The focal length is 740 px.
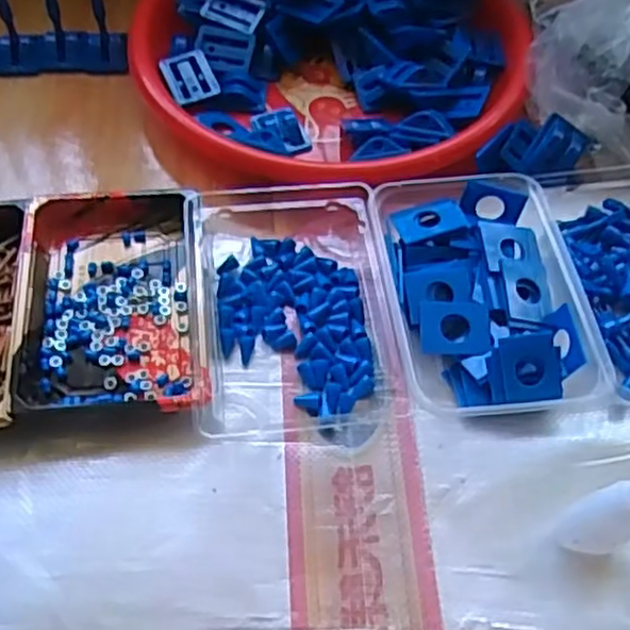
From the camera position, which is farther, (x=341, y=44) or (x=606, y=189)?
(x=341, y=44)

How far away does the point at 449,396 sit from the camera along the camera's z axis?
1.434 feet

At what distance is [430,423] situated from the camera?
16.78 inches

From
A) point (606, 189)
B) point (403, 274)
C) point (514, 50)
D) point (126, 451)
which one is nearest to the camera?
point (126, 451)

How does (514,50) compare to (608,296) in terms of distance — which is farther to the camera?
(514,50)

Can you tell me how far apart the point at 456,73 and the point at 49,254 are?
32.8 cm

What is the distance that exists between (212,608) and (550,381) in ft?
0.725

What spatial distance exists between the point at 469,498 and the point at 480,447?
3.3 centimetres

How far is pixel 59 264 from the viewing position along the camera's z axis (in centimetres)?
48.0

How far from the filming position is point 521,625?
1.198ft

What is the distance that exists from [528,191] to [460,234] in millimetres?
57

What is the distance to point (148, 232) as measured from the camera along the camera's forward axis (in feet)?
1.650

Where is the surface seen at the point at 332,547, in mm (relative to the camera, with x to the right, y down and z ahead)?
(9, 121, 384)

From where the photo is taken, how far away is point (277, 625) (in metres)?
0.364

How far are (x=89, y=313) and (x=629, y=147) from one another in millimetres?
383

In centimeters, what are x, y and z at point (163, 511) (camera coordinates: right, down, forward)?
(-8.1, 10.4, 39.1)

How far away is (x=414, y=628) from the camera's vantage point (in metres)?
0.361

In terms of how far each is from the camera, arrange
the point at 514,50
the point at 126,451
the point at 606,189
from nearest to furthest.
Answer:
1. the point at 126,451
2. the point at 606,189
3. the point at 514,50

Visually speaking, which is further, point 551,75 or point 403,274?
point 551,75

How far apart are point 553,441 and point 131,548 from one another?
9.51 inches

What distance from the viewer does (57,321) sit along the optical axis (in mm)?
452

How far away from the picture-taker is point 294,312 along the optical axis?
462 mm

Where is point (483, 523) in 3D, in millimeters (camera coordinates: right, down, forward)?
(90, 111, 396)
